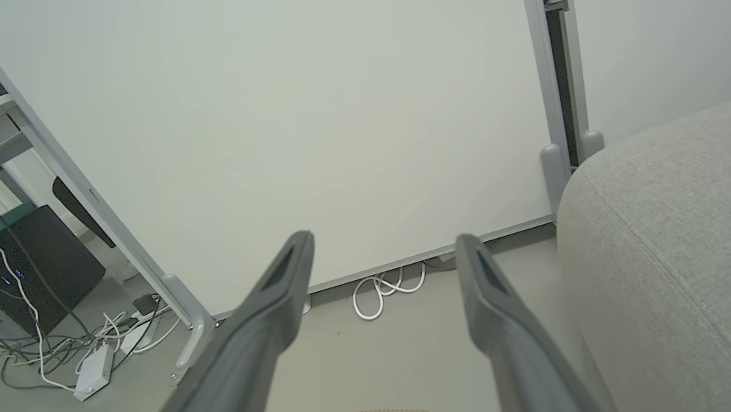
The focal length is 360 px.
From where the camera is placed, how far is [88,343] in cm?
136.7

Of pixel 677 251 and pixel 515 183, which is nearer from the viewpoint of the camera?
pixel 677 251

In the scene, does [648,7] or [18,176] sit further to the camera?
[18,176]

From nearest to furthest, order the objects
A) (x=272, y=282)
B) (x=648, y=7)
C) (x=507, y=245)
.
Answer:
(x=272, y=282) < (x=648, y=7) < (x=507, y=245)

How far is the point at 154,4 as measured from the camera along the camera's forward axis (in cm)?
65.2

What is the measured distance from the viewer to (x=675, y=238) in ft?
0.870

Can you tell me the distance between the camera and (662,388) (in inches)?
9.35

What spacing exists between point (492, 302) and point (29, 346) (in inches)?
85.49

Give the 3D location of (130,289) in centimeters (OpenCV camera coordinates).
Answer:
(-108.9, 38.7, 169.6)

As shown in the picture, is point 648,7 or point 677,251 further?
point 648,7

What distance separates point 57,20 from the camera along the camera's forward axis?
67.9 cm

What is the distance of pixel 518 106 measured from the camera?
673 mm

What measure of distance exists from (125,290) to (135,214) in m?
1.094

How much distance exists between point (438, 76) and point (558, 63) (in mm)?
218

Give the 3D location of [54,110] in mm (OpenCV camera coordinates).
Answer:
(-637, -196, 761)

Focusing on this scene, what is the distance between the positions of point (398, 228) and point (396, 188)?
0.101 meters

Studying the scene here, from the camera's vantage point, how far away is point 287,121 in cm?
73.0

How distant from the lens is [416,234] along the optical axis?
82.6 cm

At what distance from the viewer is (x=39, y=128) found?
784 mm

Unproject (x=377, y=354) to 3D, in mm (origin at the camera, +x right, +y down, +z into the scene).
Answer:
(24, 316, 751)

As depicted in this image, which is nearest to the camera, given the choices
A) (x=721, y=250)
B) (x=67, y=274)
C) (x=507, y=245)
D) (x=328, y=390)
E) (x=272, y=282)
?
(x=272, y=282)

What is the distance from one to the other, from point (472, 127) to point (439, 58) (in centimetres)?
14.3

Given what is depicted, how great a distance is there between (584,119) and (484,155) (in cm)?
19.9
